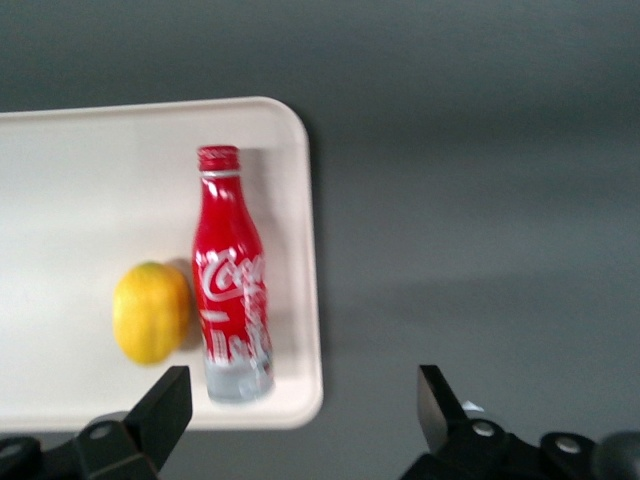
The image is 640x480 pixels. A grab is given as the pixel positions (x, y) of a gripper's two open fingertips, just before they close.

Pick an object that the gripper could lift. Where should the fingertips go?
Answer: [[190, 275], [281, 273]]

